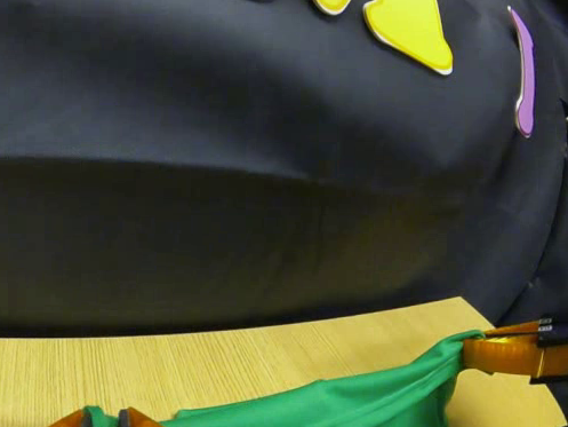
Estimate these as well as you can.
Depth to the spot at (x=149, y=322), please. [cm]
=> 29.6 cm
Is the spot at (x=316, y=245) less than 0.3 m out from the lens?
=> no
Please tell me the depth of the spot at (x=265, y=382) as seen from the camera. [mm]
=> 282 mm
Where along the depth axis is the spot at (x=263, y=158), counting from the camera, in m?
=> 0.285 m
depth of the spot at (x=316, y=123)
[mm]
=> 299 mm
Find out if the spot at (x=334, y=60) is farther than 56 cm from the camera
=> no
